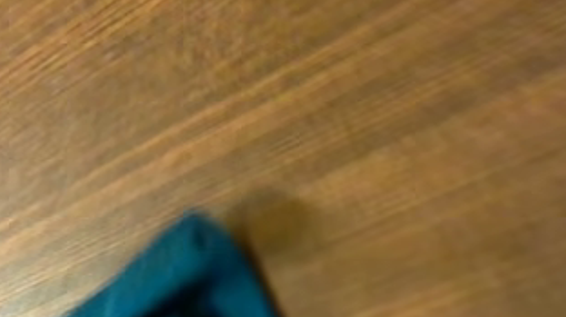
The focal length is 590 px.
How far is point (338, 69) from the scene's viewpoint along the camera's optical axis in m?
0.139

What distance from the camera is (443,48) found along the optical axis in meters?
0.134

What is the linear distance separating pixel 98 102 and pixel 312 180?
0.062 metres

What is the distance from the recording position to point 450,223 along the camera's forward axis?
12.7 cm

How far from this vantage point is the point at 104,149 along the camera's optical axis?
150 mm

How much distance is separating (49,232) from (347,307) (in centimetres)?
7.9

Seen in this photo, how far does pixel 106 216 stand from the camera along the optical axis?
0.146 meters

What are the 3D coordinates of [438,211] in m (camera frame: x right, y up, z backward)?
(0.031, -0.011, -0.128)

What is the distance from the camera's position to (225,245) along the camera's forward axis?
0.137 metres

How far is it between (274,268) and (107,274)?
43mm

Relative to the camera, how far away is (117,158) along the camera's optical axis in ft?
0.487

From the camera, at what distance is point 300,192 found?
13.5 cm

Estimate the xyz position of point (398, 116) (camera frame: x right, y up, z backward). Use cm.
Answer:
(2.4, 0.9, -13.3)

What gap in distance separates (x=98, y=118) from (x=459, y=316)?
0.321 ft

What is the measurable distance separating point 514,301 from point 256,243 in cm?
5.3

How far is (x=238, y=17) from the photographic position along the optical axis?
14.7cm

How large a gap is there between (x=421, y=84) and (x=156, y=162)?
6.4cm

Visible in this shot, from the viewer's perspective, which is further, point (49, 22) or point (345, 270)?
point (49, 22)

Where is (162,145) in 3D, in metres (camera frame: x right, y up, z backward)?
(-0.030, 0.003, -0.146)

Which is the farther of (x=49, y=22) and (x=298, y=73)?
(x=49, y=22)

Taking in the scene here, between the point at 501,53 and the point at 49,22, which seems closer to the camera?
the point at 501,53
